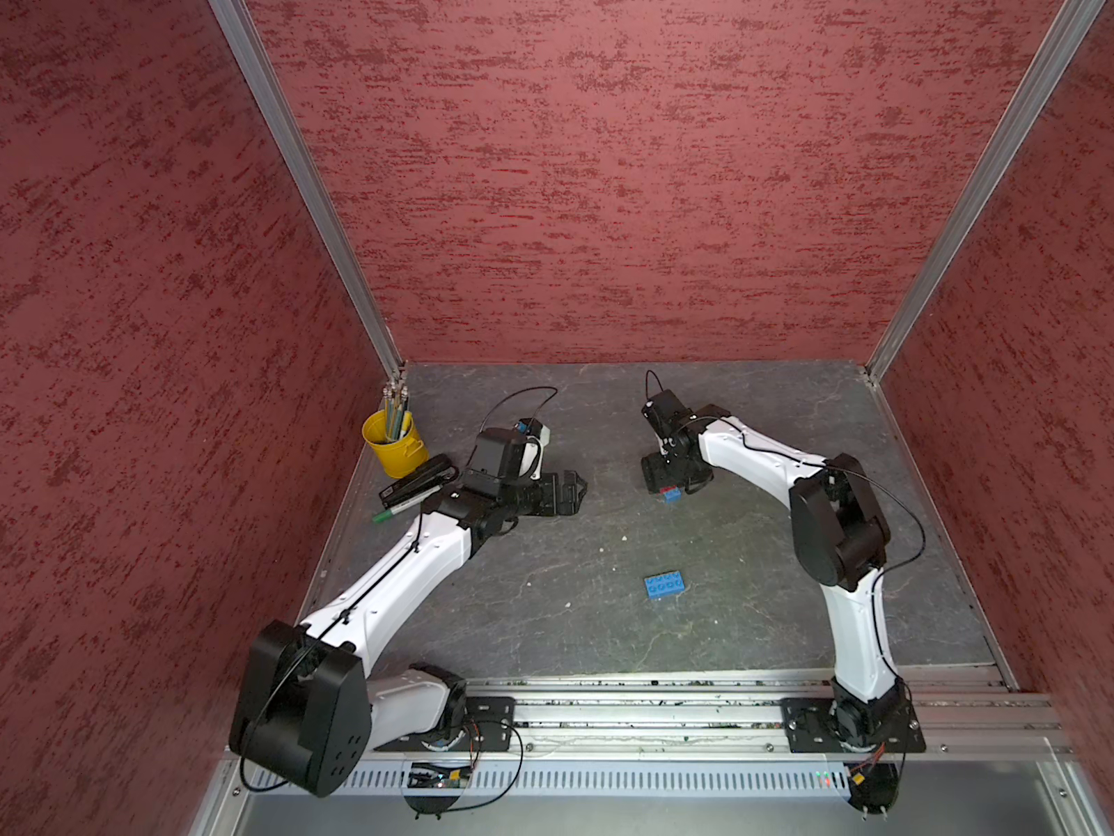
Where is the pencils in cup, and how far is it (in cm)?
(397, 414), 95.5 cm
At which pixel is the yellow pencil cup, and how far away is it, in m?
(399, 458), 0.982 m
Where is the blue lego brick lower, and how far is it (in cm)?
(668, 583), 88.1 cm
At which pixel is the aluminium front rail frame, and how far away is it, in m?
(594, 754), 0.736 m
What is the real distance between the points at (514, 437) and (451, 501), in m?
0.119
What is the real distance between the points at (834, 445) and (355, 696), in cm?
98.6
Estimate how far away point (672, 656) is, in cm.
82.0
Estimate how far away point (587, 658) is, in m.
0.819
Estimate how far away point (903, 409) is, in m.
1.184
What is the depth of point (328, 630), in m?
0.433
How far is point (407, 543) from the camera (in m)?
0.532
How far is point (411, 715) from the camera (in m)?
0.582
